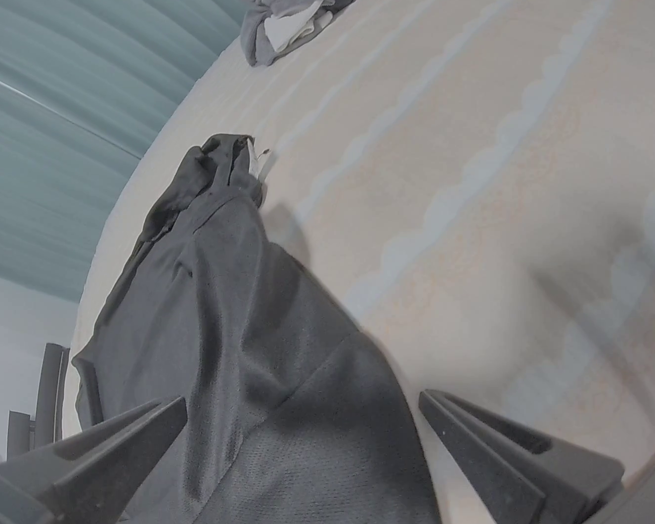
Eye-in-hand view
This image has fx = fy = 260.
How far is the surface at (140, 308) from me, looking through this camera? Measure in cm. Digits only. 28
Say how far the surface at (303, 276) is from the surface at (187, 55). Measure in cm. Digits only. 165
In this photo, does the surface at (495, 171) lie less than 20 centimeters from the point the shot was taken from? yep
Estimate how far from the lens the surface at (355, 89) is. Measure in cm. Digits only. 19
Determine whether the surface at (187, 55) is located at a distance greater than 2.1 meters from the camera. nope
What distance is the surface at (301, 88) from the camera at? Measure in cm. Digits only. 24
